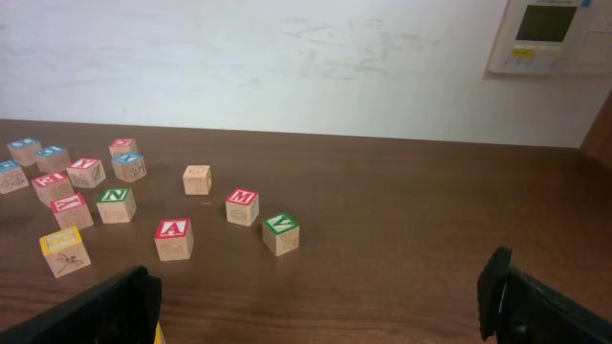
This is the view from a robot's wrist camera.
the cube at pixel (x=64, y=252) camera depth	11.4 inches.
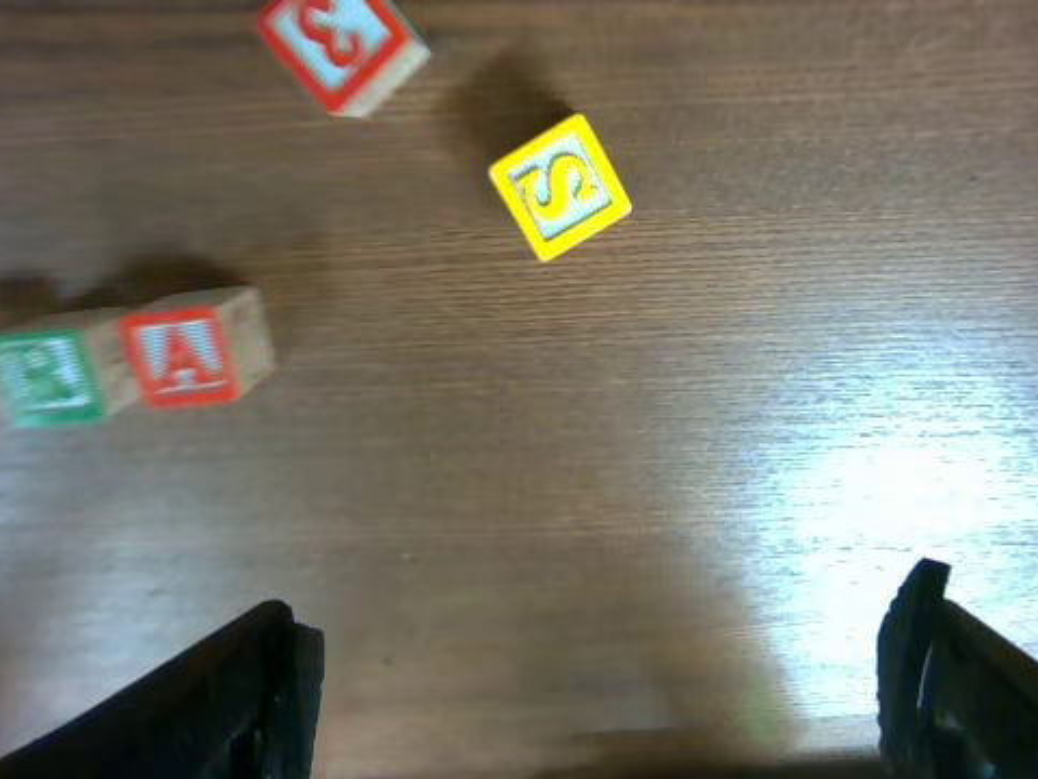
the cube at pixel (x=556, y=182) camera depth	7.7 inches.
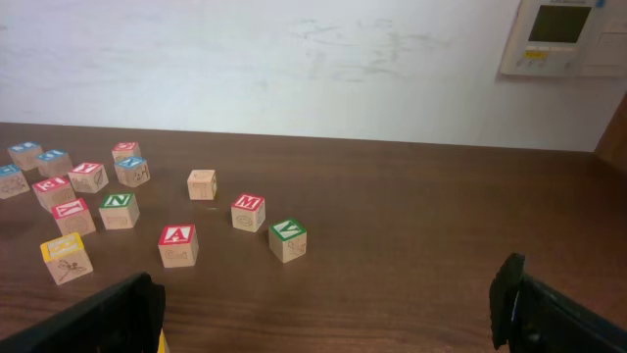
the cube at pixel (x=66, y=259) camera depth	11.4 inches.
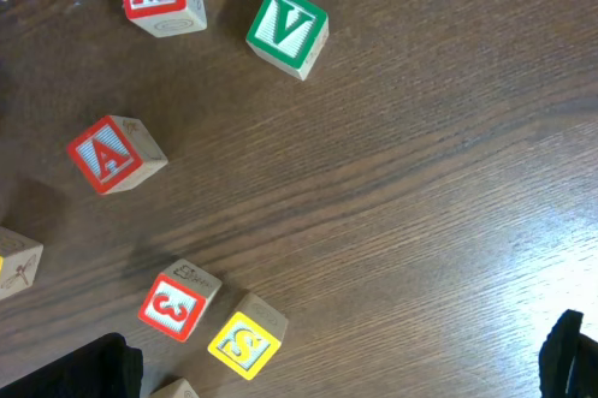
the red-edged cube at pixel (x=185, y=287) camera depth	8.2 inches.
